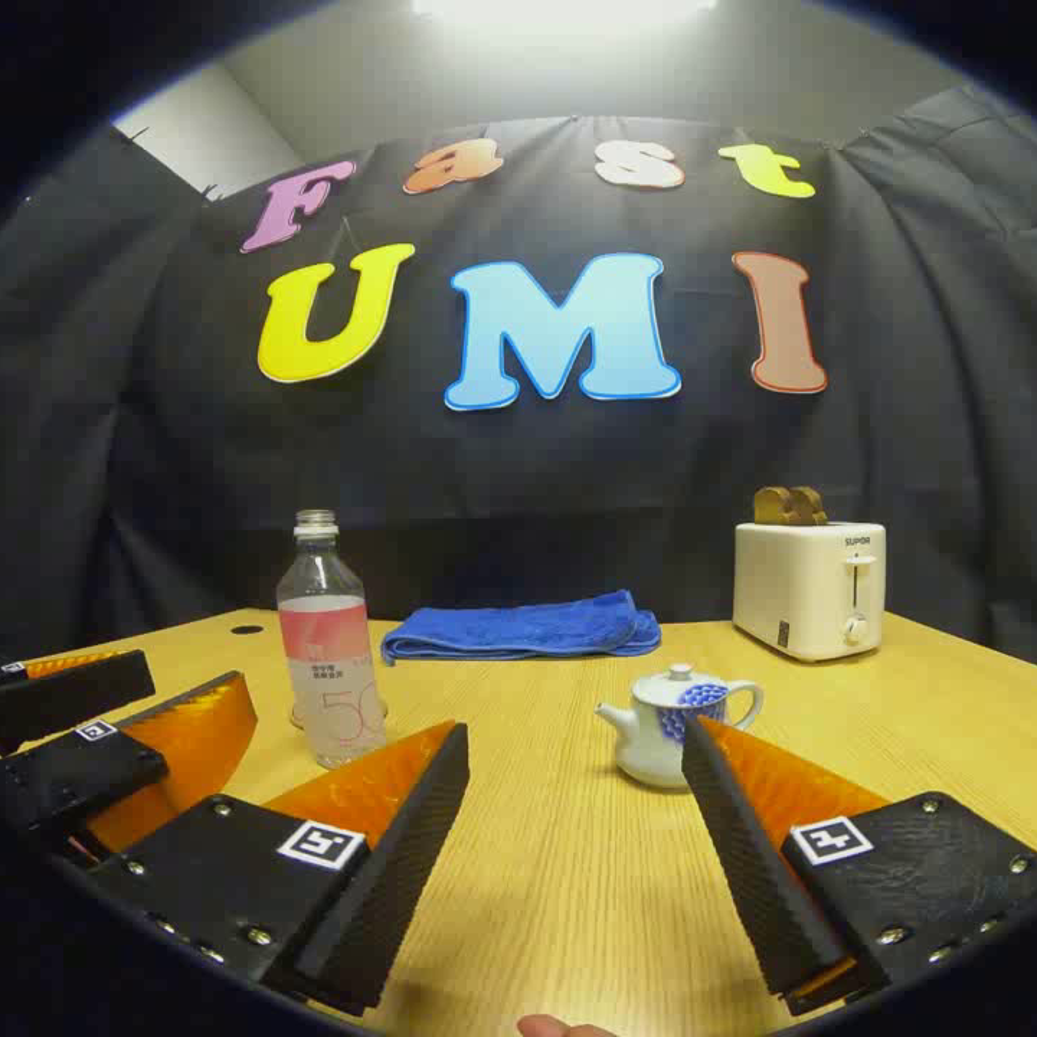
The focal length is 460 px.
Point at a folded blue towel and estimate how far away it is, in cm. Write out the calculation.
Pixel: (519, 630)
Endpoints: (390, 632), (658, 621)
Apparent span = √((658 - 390)² + (632 - 621)²) = 268 px
Physical span ≈ 35.7 cm
Distance from the camera = focal length × physical span / apparent span = 460 × 35.7 / 268 = 61.3 cm
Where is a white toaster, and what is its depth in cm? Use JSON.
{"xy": [811, 585], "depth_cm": 44.0}
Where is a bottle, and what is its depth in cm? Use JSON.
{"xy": [329, 640], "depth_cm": 24.3}
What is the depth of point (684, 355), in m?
0.654
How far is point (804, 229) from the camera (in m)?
0.644
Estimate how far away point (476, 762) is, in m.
0.289
